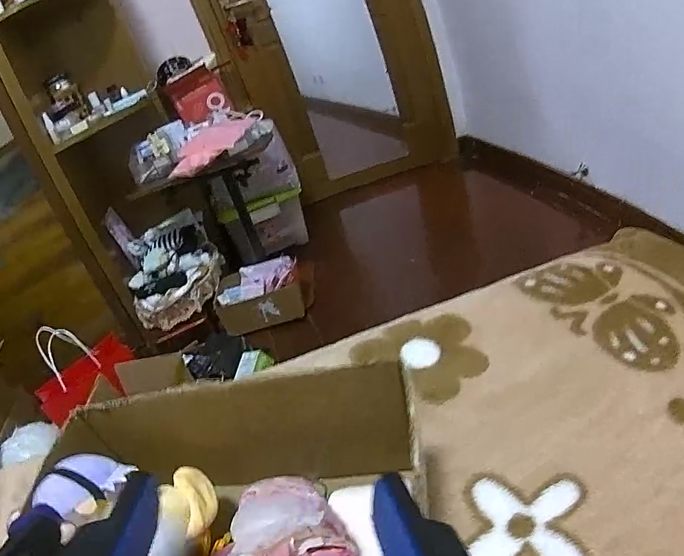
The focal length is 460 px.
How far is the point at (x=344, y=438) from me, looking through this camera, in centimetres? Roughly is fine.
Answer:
28 cm, roughly.
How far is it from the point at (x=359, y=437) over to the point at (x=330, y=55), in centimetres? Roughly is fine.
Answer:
184 cm or so.
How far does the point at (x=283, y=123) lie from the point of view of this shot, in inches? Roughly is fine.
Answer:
Roughly 71 in from the viewpoint.
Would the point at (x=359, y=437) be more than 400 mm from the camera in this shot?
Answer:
no
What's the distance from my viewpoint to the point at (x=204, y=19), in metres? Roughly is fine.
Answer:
1.52 m or so.
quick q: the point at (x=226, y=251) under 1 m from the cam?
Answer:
no
